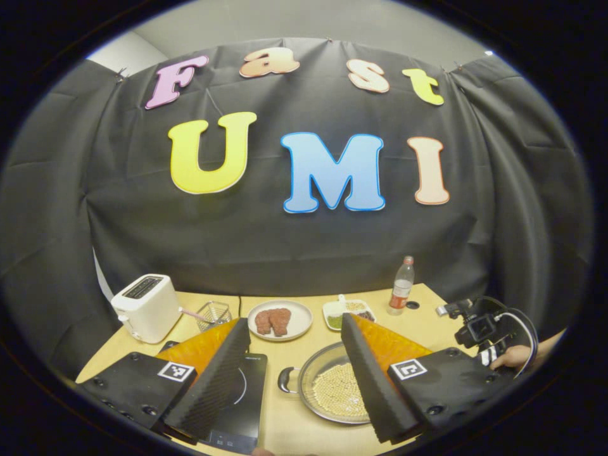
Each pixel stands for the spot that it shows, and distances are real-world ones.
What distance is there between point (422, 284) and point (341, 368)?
Point (341, 368) lies at a distance from point (422, 284) of about 24.9 inches.
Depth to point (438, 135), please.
Point (438, 135) is at a depth of 26.3 inches.
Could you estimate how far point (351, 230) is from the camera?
As far as I can tell, point (351, 230) is 28.4 inches from the camera.
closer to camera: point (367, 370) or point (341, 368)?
In the depth comparison of point (367, 370) and point (341, 368), the closer one is point (367, 370).
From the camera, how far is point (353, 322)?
As far as I can tell, point (353, 322) is 5.3 inches from the camera.
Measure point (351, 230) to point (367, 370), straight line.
The distance from point (351, 230) to point (367, 370) is 26.1 inches.
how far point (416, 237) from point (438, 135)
distance from point (416, 237) to point (438, 135) is roughly 21.3 inches
